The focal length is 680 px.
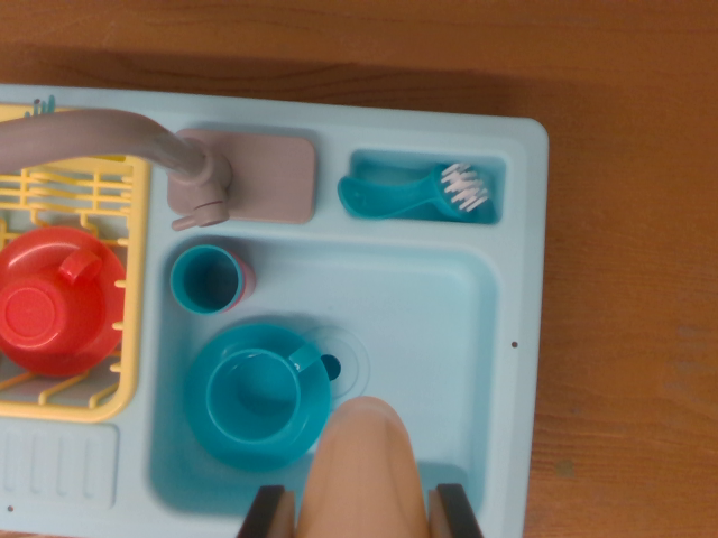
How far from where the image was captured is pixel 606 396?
0.502 m

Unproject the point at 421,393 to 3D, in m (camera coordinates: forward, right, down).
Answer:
(0.470, 0.039, 0.081)

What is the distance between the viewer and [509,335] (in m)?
0.405

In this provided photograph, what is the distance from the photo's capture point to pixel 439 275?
467 millimetres

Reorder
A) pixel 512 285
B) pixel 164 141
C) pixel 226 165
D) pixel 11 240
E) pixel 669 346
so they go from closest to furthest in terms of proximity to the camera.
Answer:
pixel 164 141 → pixel 226 165 → pixel 512 285 → pixel 11 240 → pixel 669 346

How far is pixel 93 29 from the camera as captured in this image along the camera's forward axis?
508mm

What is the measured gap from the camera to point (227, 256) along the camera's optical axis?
43.4 cm

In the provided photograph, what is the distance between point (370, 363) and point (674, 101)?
0.287 metres

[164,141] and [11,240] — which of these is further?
[11,240]

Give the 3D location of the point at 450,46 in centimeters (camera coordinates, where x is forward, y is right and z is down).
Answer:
(50.0, 6.3, -16.7)

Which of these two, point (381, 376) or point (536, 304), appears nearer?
point (536, 304)

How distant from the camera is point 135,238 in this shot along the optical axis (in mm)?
403

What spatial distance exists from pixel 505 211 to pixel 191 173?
0.592ft

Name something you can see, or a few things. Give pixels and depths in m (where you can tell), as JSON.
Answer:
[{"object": "red cup", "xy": [56, 302], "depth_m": 0.419}, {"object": "teal brush", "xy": [415, 193], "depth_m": 0.414}, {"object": "light blue sink", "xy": [450, 325], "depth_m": 0.467}, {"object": "detergent", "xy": [365, 471]}, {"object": "smaller teal cup", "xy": [208, 278], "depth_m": 0.454}, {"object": "grey faucet", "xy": [168, 157], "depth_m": 0.309}]

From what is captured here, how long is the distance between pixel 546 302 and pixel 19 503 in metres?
0.370

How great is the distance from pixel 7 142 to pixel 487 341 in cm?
28.5

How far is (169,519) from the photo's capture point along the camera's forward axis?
1.363 ft

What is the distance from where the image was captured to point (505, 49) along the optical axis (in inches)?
19.62
